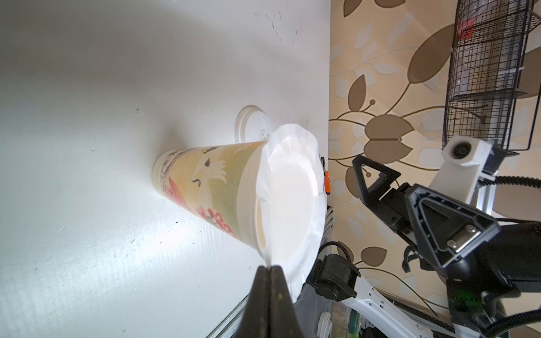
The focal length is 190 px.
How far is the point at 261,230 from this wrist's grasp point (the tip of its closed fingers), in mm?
21

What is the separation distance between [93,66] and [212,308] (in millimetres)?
329

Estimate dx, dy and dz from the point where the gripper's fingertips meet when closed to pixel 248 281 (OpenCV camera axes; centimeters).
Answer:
(-4.1, 15.7, 27.2)

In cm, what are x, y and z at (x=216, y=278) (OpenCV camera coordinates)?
(-8.5, 16.5, 30.1)

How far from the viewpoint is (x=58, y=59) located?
151 millimetres

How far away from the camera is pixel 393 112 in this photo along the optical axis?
59.6 centimetres

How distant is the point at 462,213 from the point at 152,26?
1.191 ft

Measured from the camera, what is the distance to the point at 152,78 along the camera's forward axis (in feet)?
0.674

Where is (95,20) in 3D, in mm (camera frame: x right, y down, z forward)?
(-154, -121, 166)

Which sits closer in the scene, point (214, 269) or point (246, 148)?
point (246, 148)

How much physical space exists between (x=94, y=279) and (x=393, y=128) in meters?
0.736

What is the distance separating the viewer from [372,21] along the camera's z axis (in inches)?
23.10

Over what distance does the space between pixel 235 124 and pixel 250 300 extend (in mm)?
266

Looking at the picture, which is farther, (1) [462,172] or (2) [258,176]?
(1) [462,172]

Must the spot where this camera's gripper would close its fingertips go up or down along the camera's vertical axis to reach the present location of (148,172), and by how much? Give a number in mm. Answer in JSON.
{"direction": "up", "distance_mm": 45}

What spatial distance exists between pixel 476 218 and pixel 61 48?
1.296 ft

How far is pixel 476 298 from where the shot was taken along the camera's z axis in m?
0.252

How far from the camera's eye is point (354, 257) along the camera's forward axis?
2.451ft

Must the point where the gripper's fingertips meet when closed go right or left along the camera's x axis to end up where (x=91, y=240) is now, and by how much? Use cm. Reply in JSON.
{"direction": "left", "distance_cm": 16.6}

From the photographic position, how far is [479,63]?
0.423m

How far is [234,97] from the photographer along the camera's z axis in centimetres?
30.0

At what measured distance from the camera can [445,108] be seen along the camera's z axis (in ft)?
1.538

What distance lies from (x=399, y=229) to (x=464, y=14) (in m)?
0.463

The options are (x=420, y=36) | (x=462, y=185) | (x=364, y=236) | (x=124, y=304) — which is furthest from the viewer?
(x=364, y=236)

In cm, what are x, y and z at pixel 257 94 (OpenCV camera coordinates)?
(-2.3, -12.5, 34.4)

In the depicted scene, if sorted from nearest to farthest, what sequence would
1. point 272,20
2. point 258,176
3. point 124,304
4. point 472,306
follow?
point 258,176, point 124,304, point 472,306, point 272,20
